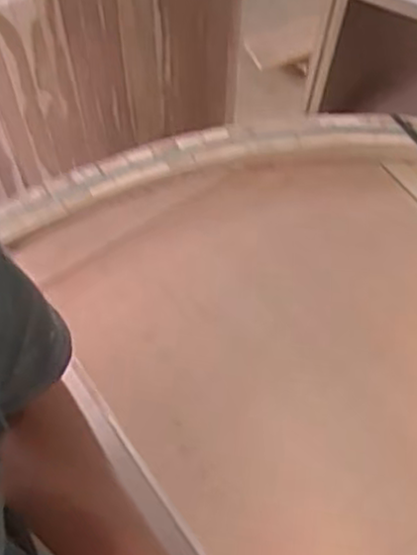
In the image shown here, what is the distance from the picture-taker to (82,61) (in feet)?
3.749

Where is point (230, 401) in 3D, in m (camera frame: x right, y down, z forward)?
(0.023, 0.127, 0.761)

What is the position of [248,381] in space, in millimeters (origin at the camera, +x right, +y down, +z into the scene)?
(42, 109, 776)

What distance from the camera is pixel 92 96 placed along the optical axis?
4.002 ft

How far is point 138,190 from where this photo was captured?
85.5 centimetres

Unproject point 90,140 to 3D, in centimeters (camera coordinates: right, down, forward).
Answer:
(-20.5, -23.8, 127.9)

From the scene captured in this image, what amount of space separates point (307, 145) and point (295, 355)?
0.258 m

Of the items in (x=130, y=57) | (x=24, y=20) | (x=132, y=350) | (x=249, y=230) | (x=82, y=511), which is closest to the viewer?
(x=82, y=511)

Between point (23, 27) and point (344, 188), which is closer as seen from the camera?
point (344, 188)

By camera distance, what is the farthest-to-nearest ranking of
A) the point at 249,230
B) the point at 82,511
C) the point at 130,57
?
the point at 130,57
the point at 249,230
the point at 82,511

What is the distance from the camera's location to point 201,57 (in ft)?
5.069

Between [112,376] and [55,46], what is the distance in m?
0.568

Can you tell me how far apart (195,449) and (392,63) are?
128.0cm

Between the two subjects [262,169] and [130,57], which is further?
[130,57]

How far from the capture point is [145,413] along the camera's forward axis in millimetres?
739

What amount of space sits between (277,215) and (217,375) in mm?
212

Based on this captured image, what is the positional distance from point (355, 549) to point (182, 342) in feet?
0.864

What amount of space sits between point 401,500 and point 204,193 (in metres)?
0.401

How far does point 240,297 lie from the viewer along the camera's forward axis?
0.822 metres

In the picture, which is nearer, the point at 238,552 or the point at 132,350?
the point at 238,552

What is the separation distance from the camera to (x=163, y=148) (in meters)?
0.851

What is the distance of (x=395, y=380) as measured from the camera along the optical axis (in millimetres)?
771

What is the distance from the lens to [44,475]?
0.460m
